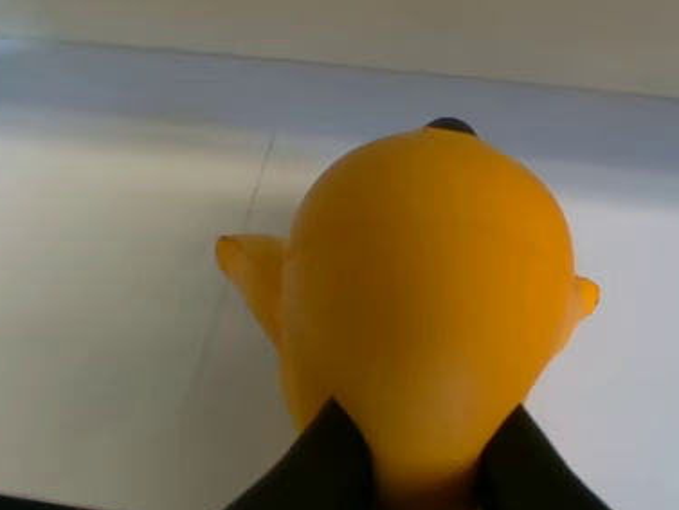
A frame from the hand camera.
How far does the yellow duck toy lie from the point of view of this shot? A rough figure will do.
I'd estimate 8 cm.
